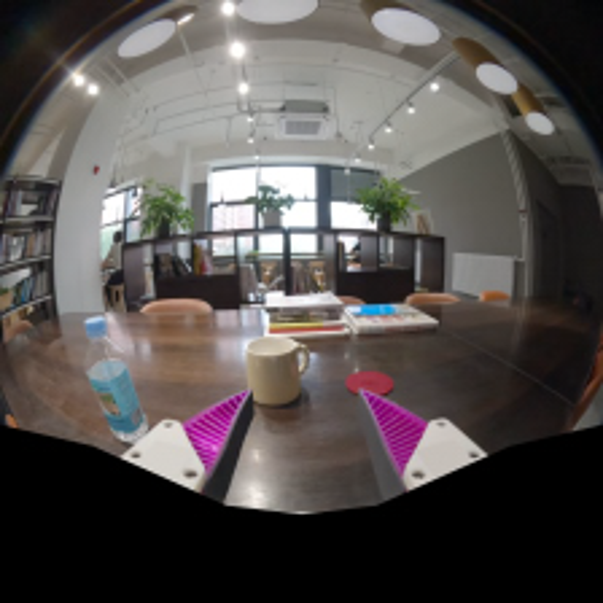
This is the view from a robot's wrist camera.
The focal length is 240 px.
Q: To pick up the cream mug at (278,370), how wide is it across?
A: approx. 3.5 inches
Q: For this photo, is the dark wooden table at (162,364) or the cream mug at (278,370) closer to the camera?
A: the cream mug
